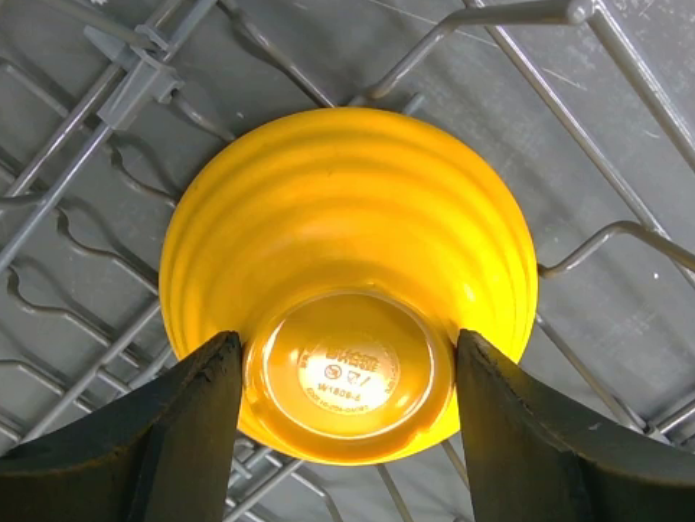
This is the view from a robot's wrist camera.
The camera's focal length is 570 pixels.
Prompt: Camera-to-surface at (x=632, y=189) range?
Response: 196 mm

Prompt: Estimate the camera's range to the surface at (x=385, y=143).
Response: 153 mm

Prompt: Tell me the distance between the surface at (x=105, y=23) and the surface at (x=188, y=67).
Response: 28 mm

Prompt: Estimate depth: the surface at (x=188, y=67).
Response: 171 mm

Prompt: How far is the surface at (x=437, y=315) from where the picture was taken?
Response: 138 mm

